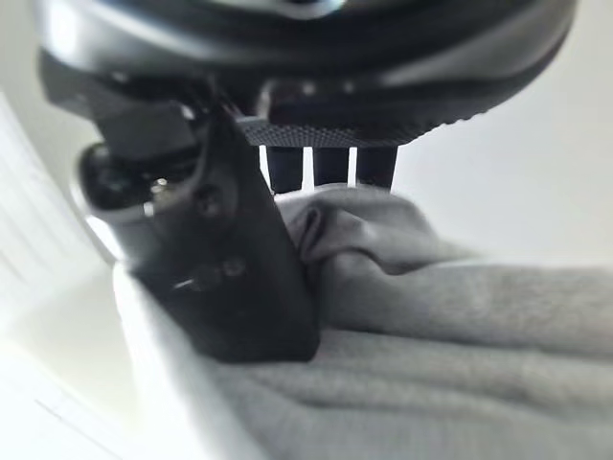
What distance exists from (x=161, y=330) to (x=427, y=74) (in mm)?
71

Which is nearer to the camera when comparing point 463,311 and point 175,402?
point 175,402

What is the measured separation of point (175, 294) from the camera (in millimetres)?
64

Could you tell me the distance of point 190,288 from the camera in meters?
0.063

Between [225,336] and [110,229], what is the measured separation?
35 millimetres

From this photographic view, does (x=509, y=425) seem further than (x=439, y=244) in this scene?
No

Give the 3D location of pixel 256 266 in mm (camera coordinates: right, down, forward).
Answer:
(-11, 6, 66)

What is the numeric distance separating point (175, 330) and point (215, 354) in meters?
0.014

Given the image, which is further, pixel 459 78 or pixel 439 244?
pixel 439 244

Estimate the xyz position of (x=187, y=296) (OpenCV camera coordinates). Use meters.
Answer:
(-0.026, 0.013, 0.064)

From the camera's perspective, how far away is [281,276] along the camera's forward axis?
7.3 cm

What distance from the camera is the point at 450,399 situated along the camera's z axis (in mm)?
68

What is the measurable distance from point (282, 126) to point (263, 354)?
0.057m

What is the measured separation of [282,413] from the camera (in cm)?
6.8

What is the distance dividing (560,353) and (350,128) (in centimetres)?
7.5

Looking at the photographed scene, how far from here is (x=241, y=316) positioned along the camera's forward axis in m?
0.070

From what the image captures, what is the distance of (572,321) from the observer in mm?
70

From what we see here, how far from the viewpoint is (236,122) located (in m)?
0.058

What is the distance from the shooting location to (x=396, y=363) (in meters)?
0.076

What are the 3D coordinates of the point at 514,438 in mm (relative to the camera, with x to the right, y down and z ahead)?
(44, 42, 61)
